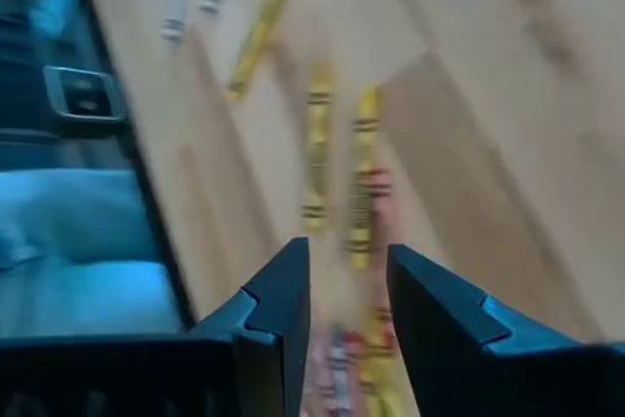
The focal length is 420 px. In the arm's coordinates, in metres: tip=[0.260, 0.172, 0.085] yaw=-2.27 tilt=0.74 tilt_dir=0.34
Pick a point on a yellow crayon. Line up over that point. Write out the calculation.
Yellow crayon: pixel (321, 78)
Spot straight below the gripper: (476, 228)
Gap right in the picture ≈ -0.083 m
Gap up in the picture ≈ 0.077 m
Picture right, in the arm's axes = (cos(yaw), sin(yaw)) = (cos(-2.27), sin(-2.27)) = (-0.644, -0.765)
Picture up, in the arm's axes = (-sin(yaw), cos(yaw)) = (0.765, -0.644)
Move = gap right * picture right + gap up * picture up = -0.083 * (-0.644, -0.765) + 0.077 * (0.765, -0.644) = (0.112, 0.014) m
New position = tip + move = (0.260, 0.172) + (0.112, 0.014) = (0.372, 0.186) m
Length of the move = sqrt(0.112^2 + 0.014^2) = 0.113 m
Lined up already (within 0.02 m)? 0.113 >= 0.02, so no
